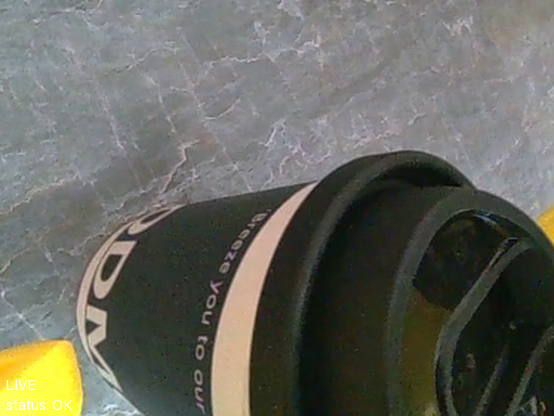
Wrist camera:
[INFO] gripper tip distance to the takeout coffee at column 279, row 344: 7 millimetres
